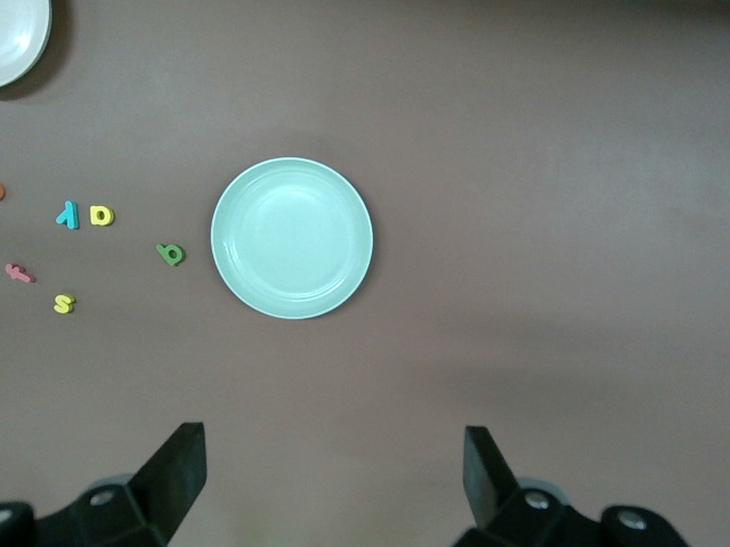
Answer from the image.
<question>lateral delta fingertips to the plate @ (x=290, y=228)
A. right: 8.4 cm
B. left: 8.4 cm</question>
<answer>B.</answer>
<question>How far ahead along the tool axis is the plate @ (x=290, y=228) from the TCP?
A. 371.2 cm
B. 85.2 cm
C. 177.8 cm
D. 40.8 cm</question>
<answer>D.</answer>
